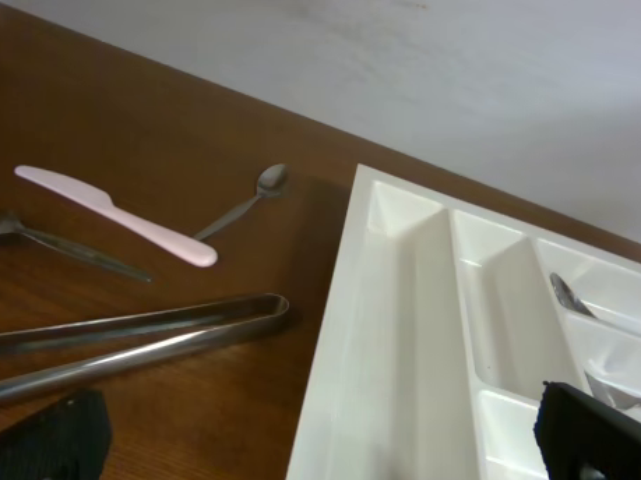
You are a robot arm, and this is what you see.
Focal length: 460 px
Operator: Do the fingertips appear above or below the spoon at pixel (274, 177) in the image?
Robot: Below
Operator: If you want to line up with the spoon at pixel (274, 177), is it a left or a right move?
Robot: Left
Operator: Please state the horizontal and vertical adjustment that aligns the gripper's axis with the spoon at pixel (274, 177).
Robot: 5 cm left; 7 cm down
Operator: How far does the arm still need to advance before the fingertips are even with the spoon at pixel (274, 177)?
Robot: 38 cm
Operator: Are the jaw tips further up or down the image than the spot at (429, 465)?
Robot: Up
